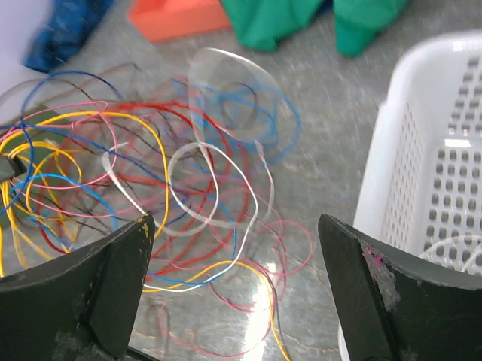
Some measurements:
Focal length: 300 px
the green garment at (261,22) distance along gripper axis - 35.5 centimetres
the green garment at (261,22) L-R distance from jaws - right: 3.6 centimetres
